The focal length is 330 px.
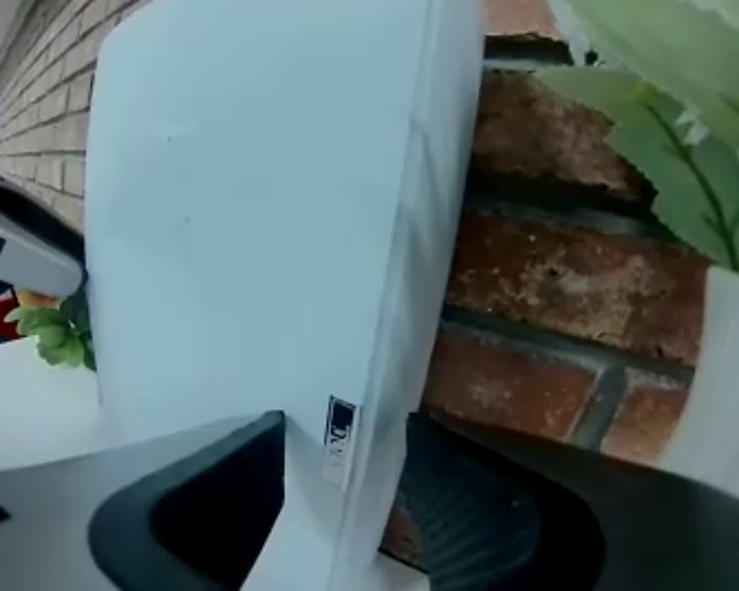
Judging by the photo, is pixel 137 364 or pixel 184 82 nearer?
pixel 184 82

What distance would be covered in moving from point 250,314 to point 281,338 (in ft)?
0.05

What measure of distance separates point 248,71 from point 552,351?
6.67 inches

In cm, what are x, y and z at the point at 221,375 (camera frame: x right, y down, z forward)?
(-5.8, 3.3, 12.6)

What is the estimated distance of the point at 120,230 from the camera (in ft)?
0.45

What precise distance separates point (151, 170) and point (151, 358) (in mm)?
89

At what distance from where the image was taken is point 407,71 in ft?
0.27

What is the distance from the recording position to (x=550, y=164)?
125 millimetres

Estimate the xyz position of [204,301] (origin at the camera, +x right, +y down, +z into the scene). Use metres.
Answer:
(-0.064, 0.003, 0.122)

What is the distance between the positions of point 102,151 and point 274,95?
0.466 feet

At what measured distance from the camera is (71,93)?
0.34 m

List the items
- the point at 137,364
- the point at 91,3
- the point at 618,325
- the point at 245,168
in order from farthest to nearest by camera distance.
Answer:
the point at 91,3, the point at 137,364, the point at 618,325, the point at 245,168

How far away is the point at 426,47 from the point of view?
7.8 centimetres

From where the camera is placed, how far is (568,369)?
141 mm

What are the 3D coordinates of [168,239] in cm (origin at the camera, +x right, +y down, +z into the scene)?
(-8.4, -2.2, 12.5)

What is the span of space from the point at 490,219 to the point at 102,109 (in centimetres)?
23.7

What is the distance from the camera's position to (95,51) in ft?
0.95

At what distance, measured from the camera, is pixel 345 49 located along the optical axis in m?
0.09

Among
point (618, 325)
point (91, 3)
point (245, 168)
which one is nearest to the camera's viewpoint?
point (245, 168)

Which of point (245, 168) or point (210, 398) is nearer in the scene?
point (245, 168)

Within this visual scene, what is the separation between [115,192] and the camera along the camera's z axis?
0.451 feet

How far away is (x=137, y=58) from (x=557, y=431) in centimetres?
29.3

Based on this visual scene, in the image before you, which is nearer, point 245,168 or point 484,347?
point 245,168
